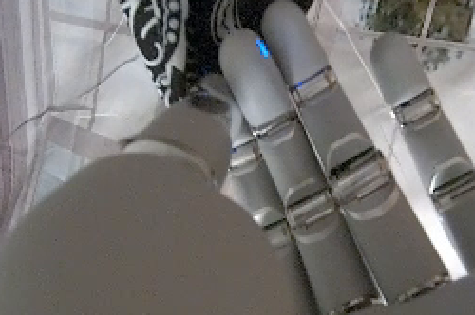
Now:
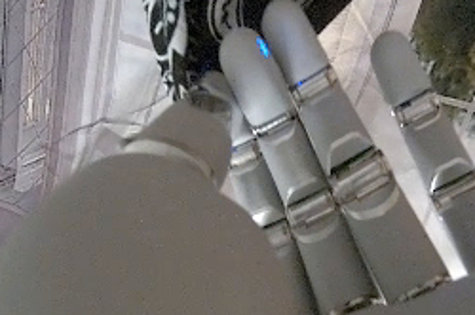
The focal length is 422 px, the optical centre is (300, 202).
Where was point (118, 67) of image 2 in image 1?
[56, 49]
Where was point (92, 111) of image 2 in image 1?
[37, 100]
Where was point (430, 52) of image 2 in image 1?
out of view
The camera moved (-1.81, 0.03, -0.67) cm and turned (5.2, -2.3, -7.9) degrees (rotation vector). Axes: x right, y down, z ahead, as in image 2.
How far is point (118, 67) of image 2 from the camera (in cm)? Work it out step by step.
In image 1: (56, 49)
Lens distortion: small, but non-square pixels can throw off triangulation
Estimated depth ≈ 54.6 cm
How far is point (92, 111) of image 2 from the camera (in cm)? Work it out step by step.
In image 1: (37, 100)
Lens distortion: small, but non-square pixels can throw off triangulation
Estimated depth ≈ 57.4 cm
